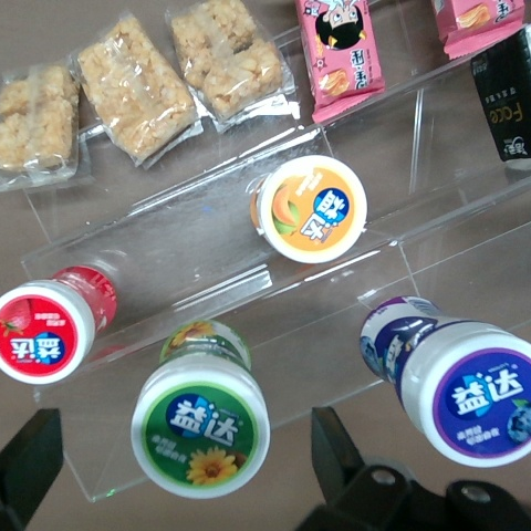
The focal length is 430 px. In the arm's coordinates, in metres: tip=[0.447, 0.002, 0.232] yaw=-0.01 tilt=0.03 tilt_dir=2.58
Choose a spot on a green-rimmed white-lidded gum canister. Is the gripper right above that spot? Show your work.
Green-rimmed white-lidded gum canister: pixel (199, 425)
Spot straight below the gripper: (192, 401)
Offset right in the picture ≈ 0.002 m
Offset up in the picture ≈ -0.010 m
Picture right, in the arm's axes = (cos(yaw), sin(yaw)) = (cos(-0.01), sin(-0.01)) = (1.000, -0.010)
Picture up, in the arm's axes = (-sin(yaw), cos(yaw)) = (0.010, 1.000)
Move = offset right × picture right + offset up × picture up = 0.002 × (1.000, -0.010) + (-0.010) × (0.010, 1.000) = (0.002, -0.010) m
Target = tip + move = (0.447, 0.002) + (0.002, -0.010) = (0.449, -0.008) m
Length of the move = √(0.002² + (-0.010)²) = 0.010 m
Lined up (within 0.02 m)? 0.010 < 0.02, so yes
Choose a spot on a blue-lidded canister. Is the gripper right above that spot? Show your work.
Blue-lidded canister: pixel (472, 387)
Spot straight below the gripper: (192, 401)
Offset right in the picture ≈ 0.108 m
Offset up in the picture ≈ 0.003 m
Picture right, in the arm's axes = (cos(yaw), sin(yaw)) = (cos(-0.01), sin(-0.01)) = (1.000, -0.010)
Picture up, in the arm's axes = (-sin(yaw), cos(yaw)) = (0.010, 1.000)
Move = offset right × picture right + offset up × picture up = 0.108 × (1.000, -0.010) + 0.003 × (0.010, 1.000) = (0.108, 0.002) m
Target = tip + move = (0.447, 0.002) + (0.108, 0.002) = (0.555, 0.004) m
Length of the move = √(0.108² + 0.002²) = 0.108 m
Lined up (within 0.02 m)? 0.108 ≥ 0.02, so no
